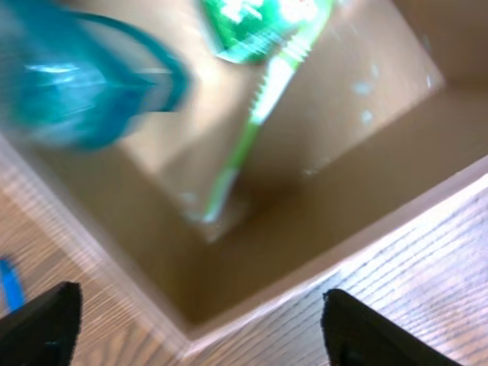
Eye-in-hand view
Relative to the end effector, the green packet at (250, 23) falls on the right.
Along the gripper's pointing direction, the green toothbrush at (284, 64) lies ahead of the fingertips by 140 millimeters.
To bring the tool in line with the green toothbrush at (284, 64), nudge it right.
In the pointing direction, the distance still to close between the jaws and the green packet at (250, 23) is 144 millimeters.
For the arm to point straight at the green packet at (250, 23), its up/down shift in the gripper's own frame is 72 millimeters up.
